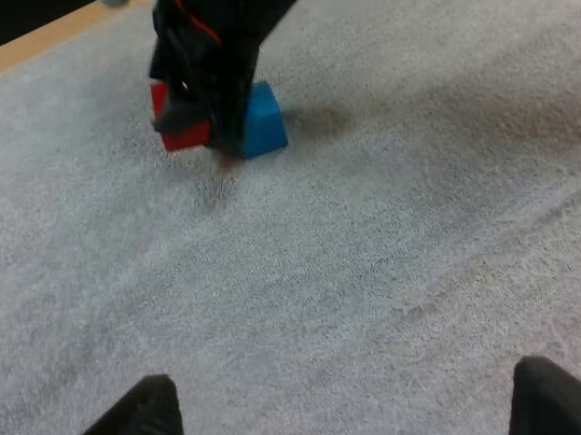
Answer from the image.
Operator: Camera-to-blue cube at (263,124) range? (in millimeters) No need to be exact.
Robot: 511
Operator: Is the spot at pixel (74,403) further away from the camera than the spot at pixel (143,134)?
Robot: no
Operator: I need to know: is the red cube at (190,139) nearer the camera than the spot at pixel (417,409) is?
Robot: no
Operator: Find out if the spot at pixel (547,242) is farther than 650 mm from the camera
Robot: no
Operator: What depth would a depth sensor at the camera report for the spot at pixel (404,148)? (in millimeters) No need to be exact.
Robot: 518
